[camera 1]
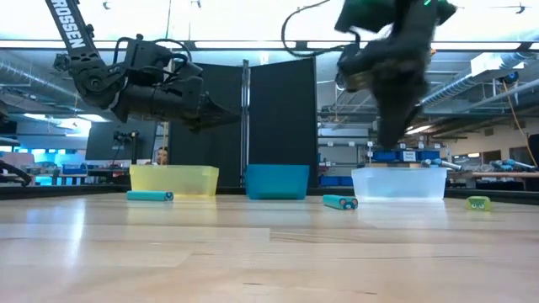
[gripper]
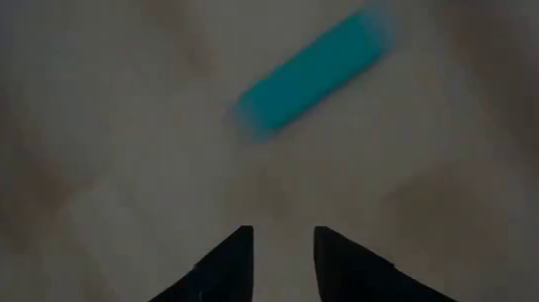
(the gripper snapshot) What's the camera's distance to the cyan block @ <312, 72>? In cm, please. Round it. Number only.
16
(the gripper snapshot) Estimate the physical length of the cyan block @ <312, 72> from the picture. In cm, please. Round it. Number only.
9
